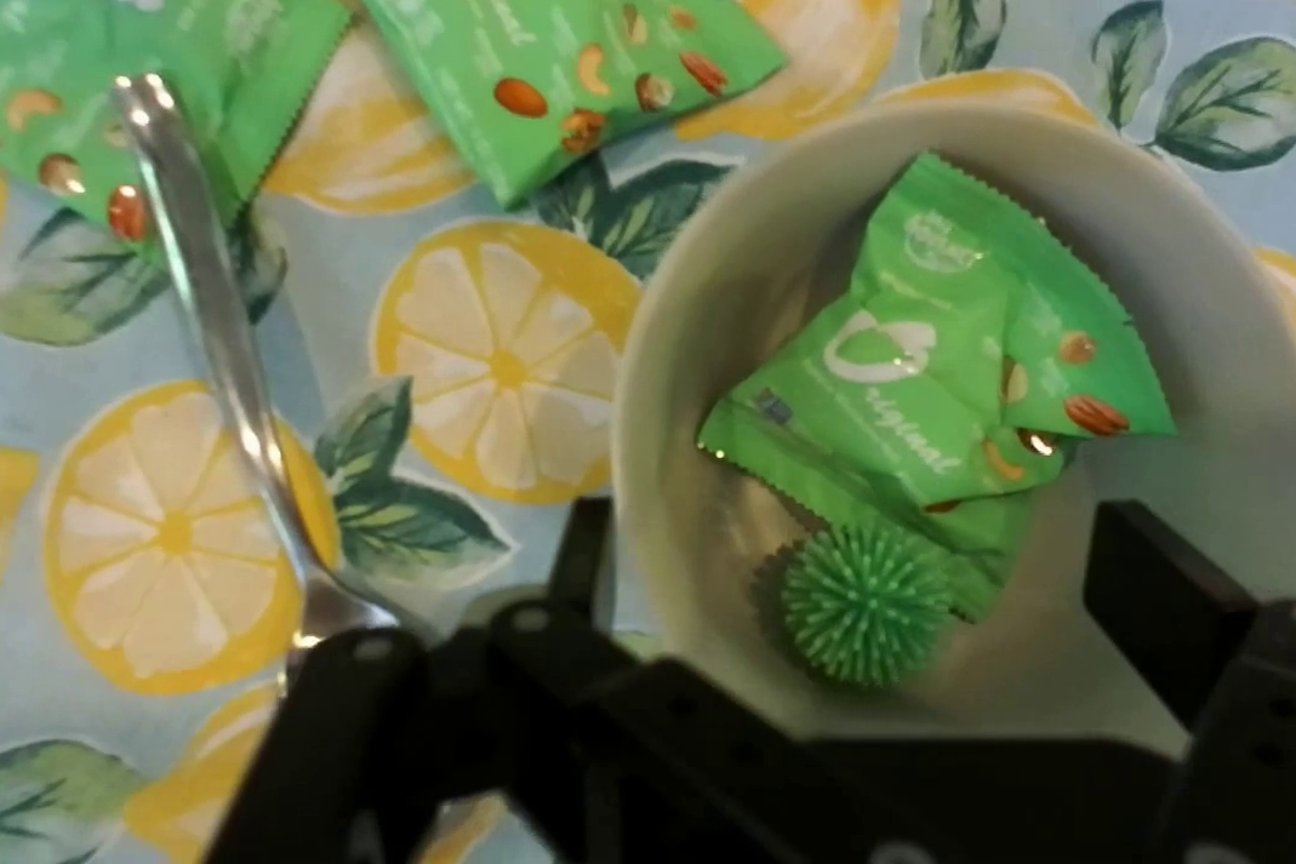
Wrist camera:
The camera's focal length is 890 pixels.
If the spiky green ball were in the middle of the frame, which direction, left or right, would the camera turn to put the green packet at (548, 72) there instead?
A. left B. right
A
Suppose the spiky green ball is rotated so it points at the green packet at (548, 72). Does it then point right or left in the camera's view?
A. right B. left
B
